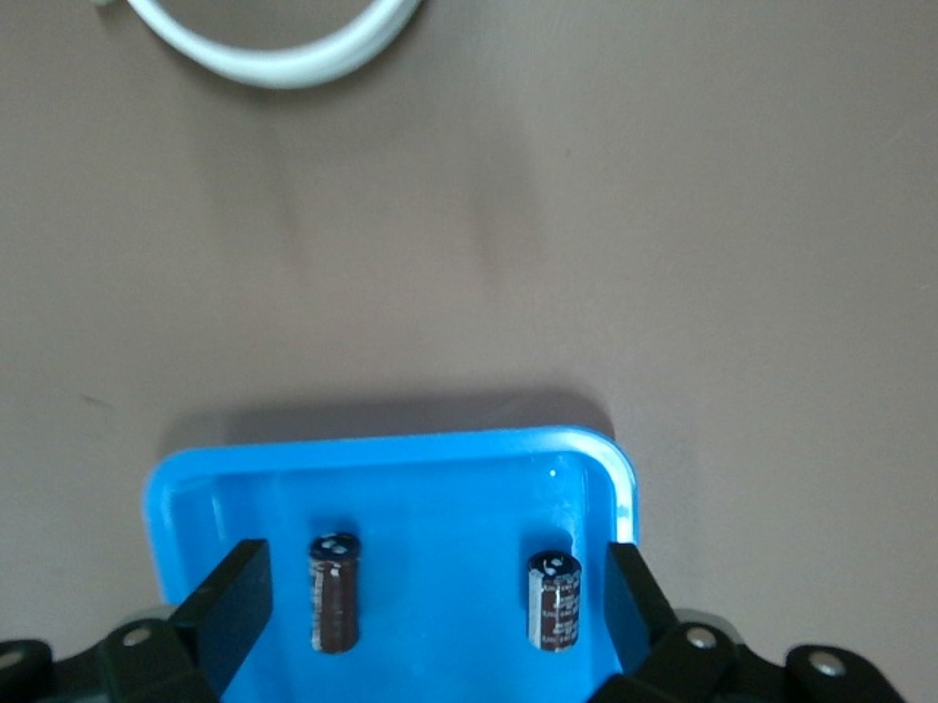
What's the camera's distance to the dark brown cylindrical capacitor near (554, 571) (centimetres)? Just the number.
30.6
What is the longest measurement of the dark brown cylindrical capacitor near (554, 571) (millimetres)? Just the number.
52
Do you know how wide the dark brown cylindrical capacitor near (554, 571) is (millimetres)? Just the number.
27
